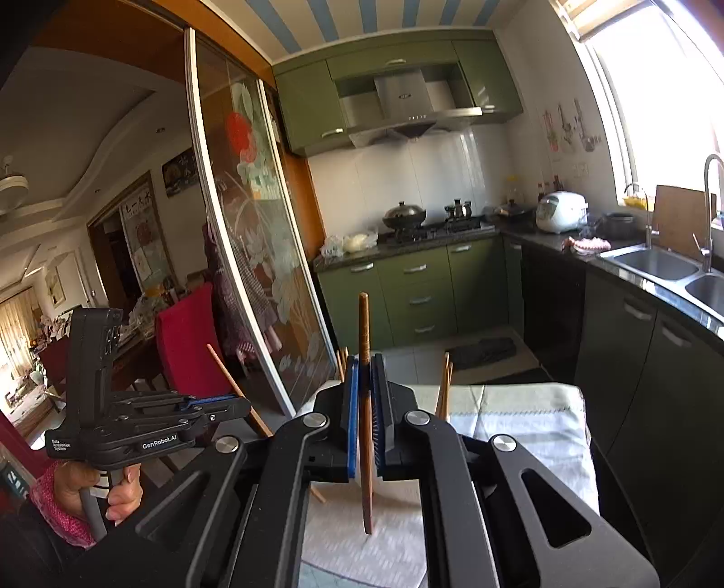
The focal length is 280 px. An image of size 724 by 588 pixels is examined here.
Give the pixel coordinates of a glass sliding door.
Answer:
(253, 253)

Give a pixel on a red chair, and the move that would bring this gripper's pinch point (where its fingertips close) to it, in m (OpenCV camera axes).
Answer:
(190,344), offset (-0.701, 0.153, 0.866)

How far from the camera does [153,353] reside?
1355 millimetres

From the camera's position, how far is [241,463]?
0.201 ft

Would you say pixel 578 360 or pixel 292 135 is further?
pixel 292 135

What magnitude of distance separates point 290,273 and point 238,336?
44.2 cm

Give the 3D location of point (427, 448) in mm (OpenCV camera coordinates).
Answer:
(19, 41, 66)

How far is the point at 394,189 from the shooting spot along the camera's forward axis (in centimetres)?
210.7

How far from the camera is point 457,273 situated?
174.6 cm

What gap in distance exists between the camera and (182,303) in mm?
936

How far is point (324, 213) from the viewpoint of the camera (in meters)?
2.225

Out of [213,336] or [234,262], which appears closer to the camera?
[234,262]

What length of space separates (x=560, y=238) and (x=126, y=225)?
13.709 feet

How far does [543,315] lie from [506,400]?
3.451 feet

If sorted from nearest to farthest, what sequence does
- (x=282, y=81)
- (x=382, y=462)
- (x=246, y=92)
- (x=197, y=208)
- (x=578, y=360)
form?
(x=382, y=462)
(x=578, y=360)
(x=246, y=92)
(x=282, y=81)
(x=197, y=208)

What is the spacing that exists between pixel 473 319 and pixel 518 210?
843 mm

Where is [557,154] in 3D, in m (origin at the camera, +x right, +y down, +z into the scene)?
(1.334, -0.971, 1.335)

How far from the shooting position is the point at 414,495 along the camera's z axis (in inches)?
12.22

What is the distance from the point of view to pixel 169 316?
2.752ft
